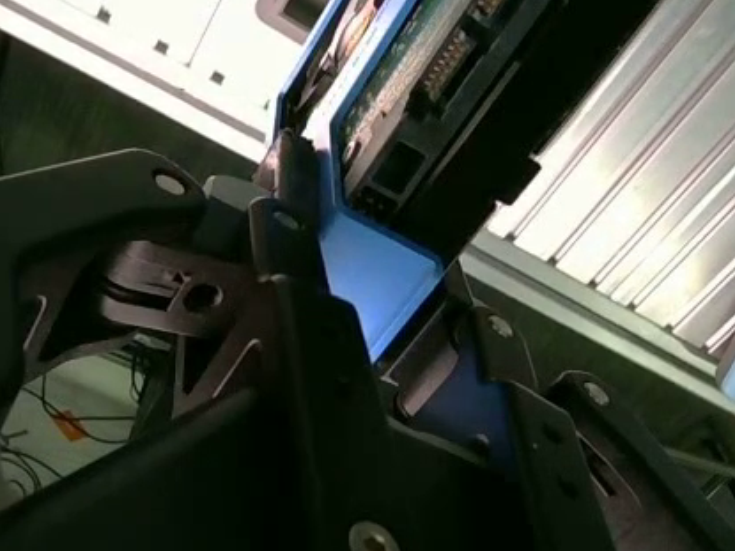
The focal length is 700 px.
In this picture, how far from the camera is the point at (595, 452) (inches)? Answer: 4.6 inches.
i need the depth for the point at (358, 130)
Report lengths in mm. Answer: 144 millimetres.
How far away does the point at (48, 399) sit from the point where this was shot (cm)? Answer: 144.2 centimetres.
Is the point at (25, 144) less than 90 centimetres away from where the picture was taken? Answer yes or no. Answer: No.
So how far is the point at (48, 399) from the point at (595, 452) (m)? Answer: 1.524 metres.
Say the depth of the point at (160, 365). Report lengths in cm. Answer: 132.6 centimetres.
